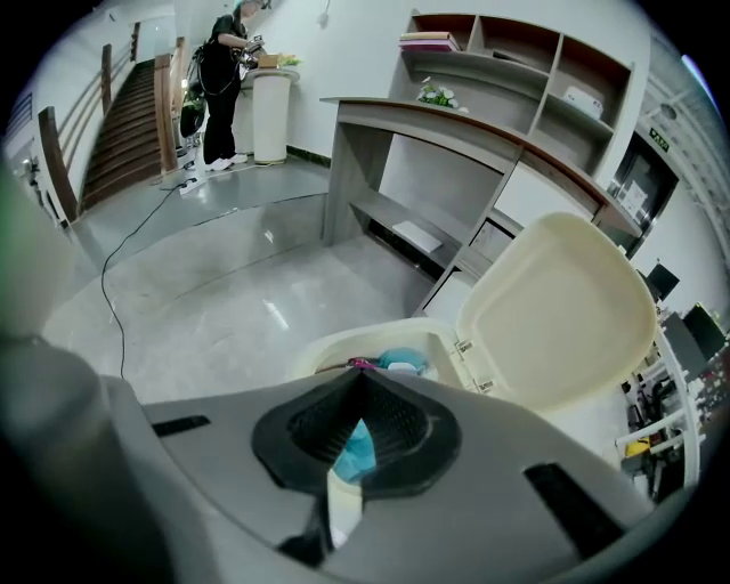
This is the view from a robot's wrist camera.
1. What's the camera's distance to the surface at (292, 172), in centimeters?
Around 105.5 cm
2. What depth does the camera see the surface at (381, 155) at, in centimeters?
Around 76.1 cm
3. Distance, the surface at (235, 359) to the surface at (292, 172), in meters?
Around 1.225 m
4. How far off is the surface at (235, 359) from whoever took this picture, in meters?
Around 0.497 m
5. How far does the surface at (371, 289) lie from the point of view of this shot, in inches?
Around 33.5 in
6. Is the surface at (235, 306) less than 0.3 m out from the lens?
Nope
